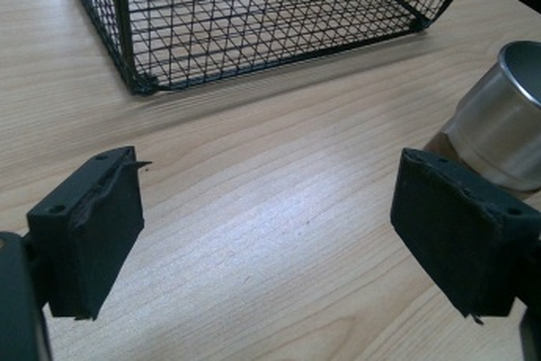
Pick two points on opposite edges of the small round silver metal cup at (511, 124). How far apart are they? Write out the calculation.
Physical span ≈ 8.2 cm
Endpoints: (511, 43), (511, 187)
Span in pixels = 187 − 43 = 144 px
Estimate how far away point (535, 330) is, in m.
0.063
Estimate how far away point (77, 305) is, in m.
0.073
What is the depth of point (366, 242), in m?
0.195
